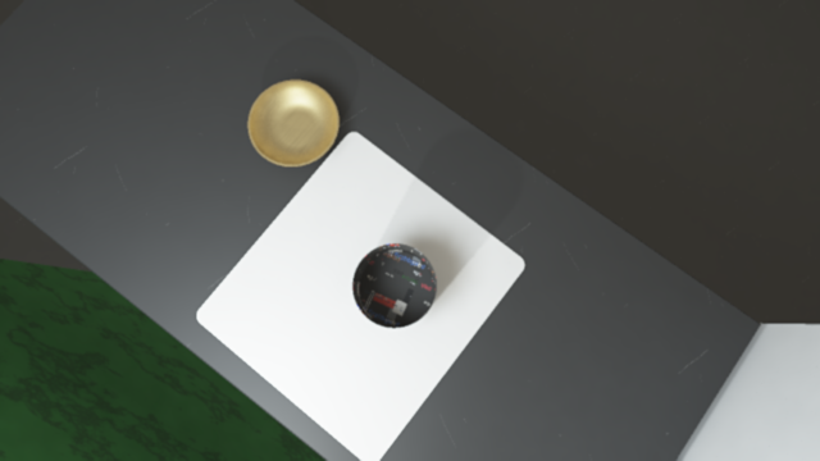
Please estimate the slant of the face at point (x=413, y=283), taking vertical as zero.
90 degrees.
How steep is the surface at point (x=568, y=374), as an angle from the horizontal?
0 degrees.
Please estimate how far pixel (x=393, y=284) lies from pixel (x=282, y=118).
0.340 m.
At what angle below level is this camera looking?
80 degrees.
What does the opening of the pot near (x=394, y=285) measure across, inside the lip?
0.120 m.
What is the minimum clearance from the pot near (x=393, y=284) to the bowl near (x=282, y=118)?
0.181 m.
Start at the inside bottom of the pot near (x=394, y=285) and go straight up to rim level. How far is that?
0.086 m.
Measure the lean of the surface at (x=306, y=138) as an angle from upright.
90 degrees.
